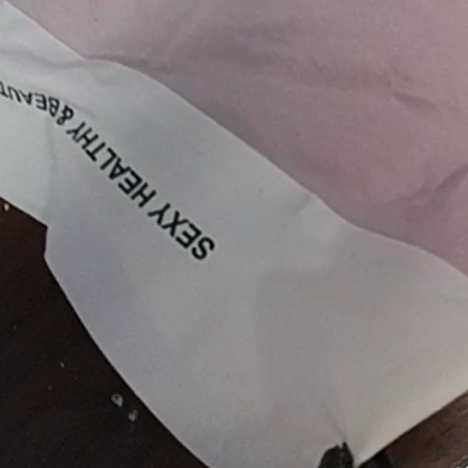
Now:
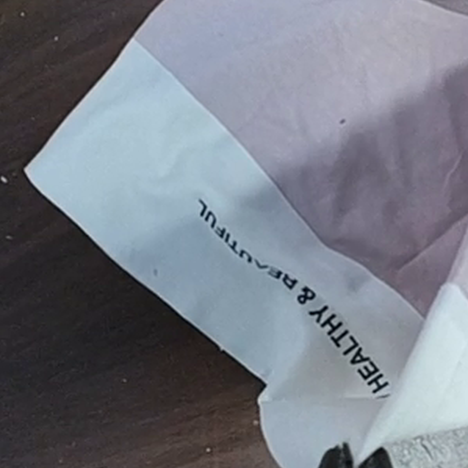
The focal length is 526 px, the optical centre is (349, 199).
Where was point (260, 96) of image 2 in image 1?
out of view
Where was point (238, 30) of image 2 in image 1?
out of view
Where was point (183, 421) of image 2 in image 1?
out of view
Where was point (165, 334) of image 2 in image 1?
out of view
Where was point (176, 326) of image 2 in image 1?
out of view
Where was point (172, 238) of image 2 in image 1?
out of view
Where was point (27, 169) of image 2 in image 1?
out of view
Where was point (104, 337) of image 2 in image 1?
out of view
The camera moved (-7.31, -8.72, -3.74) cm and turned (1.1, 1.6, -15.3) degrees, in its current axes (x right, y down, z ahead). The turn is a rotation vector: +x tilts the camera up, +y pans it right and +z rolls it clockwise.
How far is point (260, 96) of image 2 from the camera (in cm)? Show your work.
Match in image 1: out of view, so can't triangulate
Depth by eye ≈ 20.6 cm
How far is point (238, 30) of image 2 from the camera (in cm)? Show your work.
Match in image 1: out of view, so can't triangulate
Depth by eye ≈ 21.0 cm
